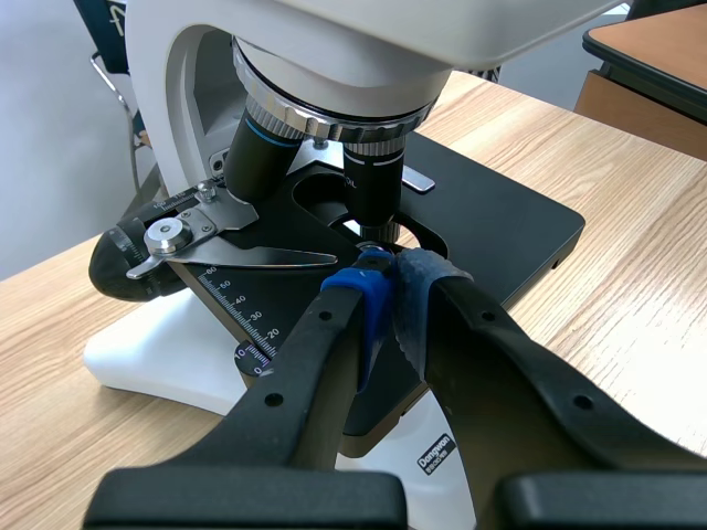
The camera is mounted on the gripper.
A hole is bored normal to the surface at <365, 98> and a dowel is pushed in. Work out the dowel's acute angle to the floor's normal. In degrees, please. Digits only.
62

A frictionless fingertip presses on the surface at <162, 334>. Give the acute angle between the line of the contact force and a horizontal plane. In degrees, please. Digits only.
69

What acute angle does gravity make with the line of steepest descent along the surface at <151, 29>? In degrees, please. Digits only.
1

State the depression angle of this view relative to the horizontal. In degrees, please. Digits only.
46

